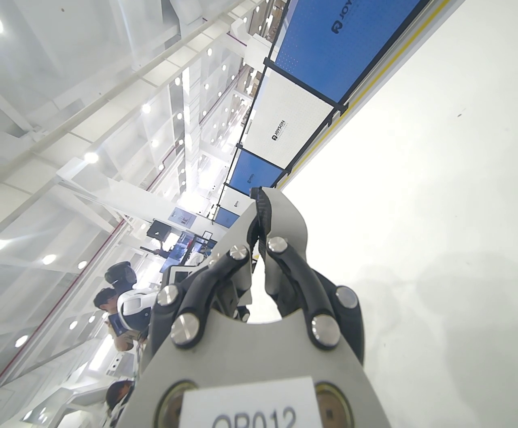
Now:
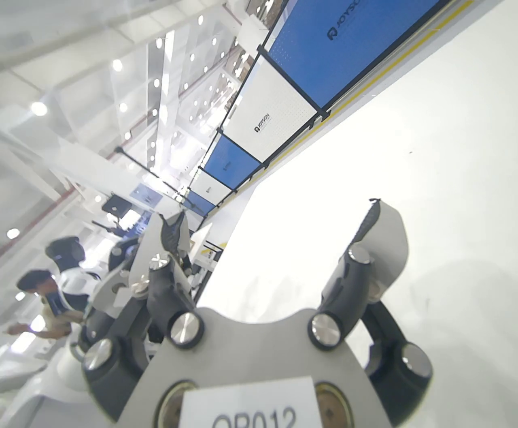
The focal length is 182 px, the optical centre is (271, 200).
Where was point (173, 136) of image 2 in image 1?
[198, 160]
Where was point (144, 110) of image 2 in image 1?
[172, 142]
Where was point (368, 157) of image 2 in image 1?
[405, 137]
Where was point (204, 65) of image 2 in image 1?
[218, 90]
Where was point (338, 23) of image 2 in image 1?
[342, 15]
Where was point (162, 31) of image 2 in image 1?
[178, 71]
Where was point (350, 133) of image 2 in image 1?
[377, 117]
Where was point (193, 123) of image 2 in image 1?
[214, 145]
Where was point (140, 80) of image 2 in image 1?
[166, 116]
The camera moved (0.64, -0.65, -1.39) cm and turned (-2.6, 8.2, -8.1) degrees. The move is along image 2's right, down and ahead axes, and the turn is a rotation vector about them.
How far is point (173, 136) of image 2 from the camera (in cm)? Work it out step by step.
In image 1: (198, 160)
Lens distortion: small
Corrected for the turn = (198, 160) rotated by (2.6, -8.2, 8.1) degrees = (172, 135)
Shift in x = 172 - 173 = -1 px, too small to triangulate
Estimated depth ≈ 490.8 cm
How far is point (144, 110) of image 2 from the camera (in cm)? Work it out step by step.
In image 1: (172, 142)
Lens distortion: small
Corrected for the turn = (172, 142) rotated by (2.6, -8.2, 8.1) degrees = (144, 110)
Shift in x = 144 - 144 = 0 px, too small to triangulate
Estimated depth ≈ 433.7 cm
